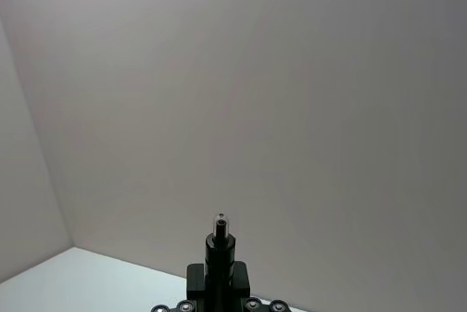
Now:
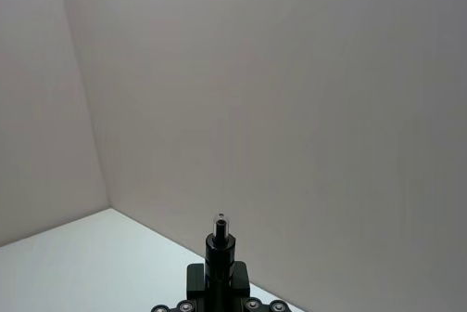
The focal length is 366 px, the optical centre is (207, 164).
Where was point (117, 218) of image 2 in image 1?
[84, 255]
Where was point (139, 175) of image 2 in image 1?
[102, 211]
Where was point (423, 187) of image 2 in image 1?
[337, 183]
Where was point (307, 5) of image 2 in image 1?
[238, 59]
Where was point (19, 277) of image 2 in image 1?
out of view
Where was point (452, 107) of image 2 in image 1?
[346, 125]
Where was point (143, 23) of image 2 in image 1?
[98, 76]
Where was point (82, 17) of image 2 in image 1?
[35, 72]
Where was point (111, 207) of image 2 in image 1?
[74, 246]
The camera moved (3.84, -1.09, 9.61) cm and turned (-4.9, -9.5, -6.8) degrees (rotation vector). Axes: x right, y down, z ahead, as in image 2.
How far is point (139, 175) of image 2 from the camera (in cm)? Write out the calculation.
Same point in image 1: (102, 211)
Lens distortion: small
Corrected for the turn = (102, 211) rotated by (4.9, 9.5, 6.8) degrees = (163, 170)
Parallax in x = 163 - 139 = 24 px
Pixels from centre = 163 - 207 = -44 px
Depth = (focal length * move right - pixels from centre * move ahead) / parallax = (366 * 3.84 - (-44) * 9.61) / 24 = (1405.44 - (-422.84)) / 24 = 1828.28 / 24 = 76.2 cm
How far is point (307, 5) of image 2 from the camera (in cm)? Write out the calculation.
Same point in image 1: (238, 59)
Lens distortion: small
Corrected for the turn = (238, 59) rotated by (4.9, 9.5, 6.8) degrees = (317, 29)
Parallax in y = 29 - 5 = 24 px
Pixels from centre = 29 - 164 = -135 px
Depth = (focal length * move down - pixels from centre * move ahead) / parallax = (366 * (-1.09) - (-135) * 9.61) / 24 = (-398.94 - (-1297.35)) / 24 = 898.41 / 24 = 37.4 cm
